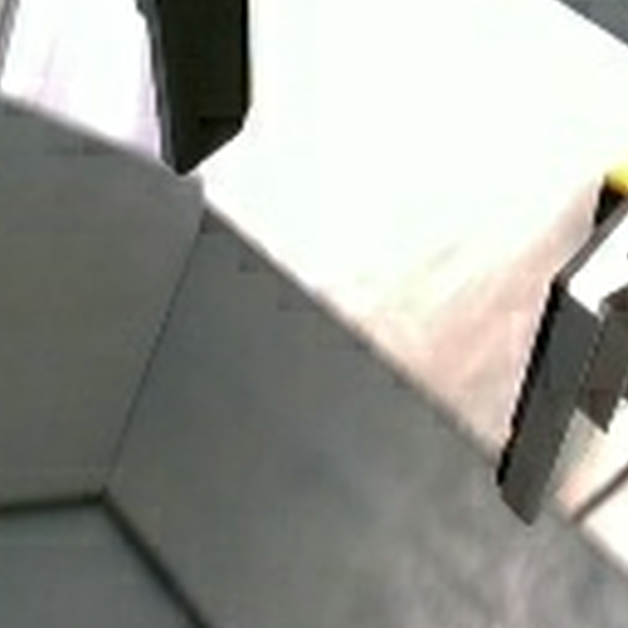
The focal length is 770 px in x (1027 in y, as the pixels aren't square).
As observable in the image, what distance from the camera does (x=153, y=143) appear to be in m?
0.83

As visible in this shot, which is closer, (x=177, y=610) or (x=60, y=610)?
(x=60, y=610)

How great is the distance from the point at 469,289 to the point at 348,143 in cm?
15.7

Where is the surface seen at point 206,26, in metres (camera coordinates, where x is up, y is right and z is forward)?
(0.041, -0.021, 0.151)

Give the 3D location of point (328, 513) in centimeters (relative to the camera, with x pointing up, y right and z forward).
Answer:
(-10.1, 1.0, 50.4)

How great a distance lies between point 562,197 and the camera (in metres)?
0.60

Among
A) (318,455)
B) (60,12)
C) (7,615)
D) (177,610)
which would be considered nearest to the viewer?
(7,615)

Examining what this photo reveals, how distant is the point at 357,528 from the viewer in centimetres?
49.8

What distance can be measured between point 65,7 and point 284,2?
31.9 centimetres

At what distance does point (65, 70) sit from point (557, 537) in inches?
27.59

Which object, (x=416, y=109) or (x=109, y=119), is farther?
(x=109, y=119)

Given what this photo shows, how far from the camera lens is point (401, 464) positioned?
0.52 metres

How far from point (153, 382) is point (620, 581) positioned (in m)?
0.34

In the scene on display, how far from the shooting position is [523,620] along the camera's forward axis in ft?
1.51

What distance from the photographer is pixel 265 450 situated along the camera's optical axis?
0.53 m

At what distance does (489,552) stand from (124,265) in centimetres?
30.7

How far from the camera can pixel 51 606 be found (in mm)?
422

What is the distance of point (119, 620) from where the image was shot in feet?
1.45

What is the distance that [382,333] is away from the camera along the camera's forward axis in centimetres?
65.4

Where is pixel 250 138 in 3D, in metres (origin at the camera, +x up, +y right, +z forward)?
(0.124, -0.061, 0.750)

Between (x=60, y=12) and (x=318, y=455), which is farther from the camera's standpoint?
(x=60, y=12)

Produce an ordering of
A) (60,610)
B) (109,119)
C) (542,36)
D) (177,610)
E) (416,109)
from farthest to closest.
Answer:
(109,119) > (416,109) > (542,36) > (177,610) > (60,610)

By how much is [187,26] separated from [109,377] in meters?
0.42
